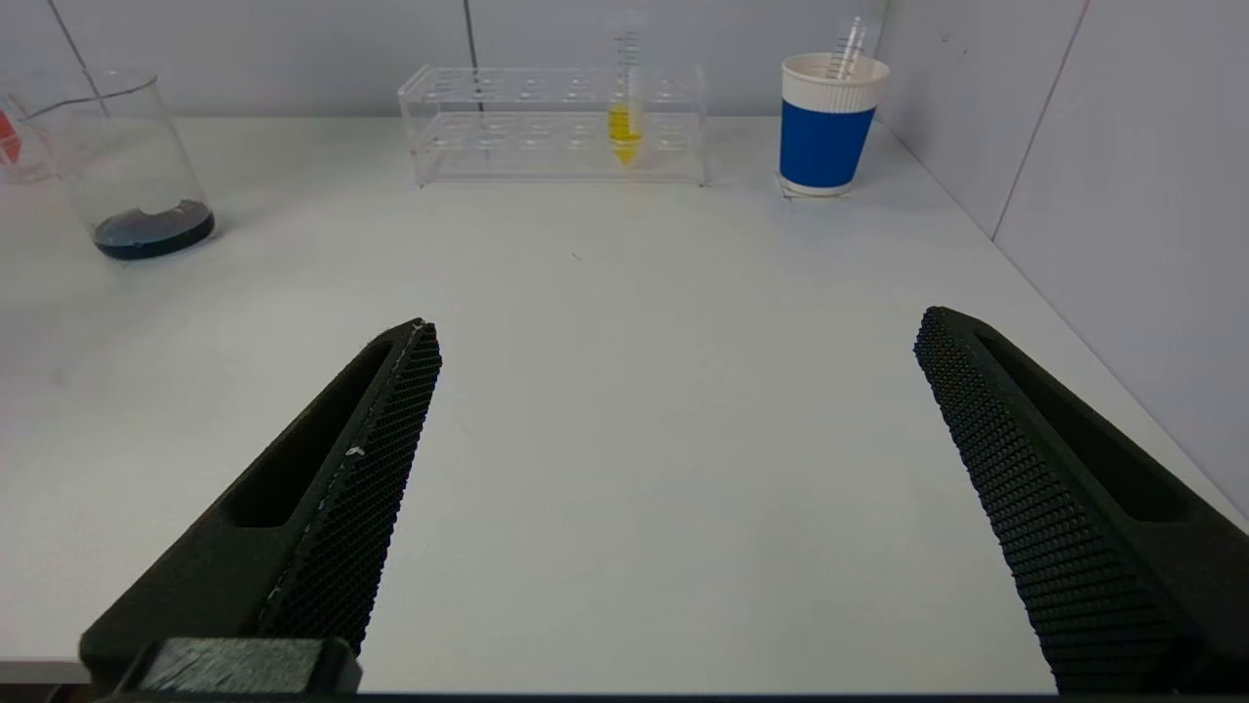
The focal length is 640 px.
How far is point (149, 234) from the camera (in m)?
0.419
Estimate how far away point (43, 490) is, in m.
0.272
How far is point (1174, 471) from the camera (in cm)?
28.3
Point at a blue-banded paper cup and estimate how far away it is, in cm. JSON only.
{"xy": [830, 103], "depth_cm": 44.9}
